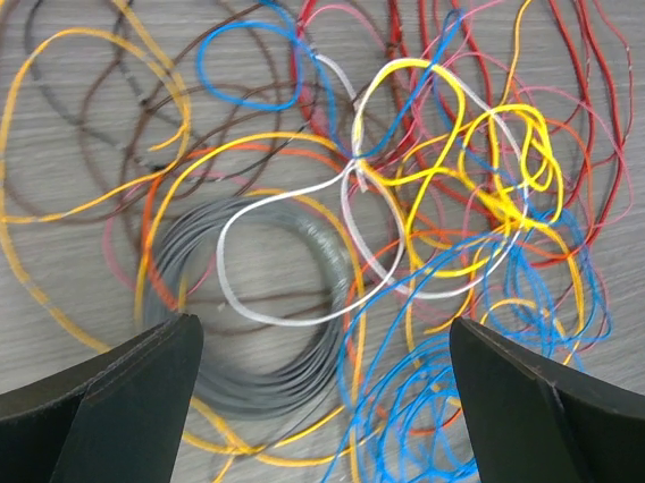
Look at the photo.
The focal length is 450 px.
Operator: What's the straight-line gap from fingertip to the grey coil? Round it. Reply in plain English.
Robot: It's 0.11 m.
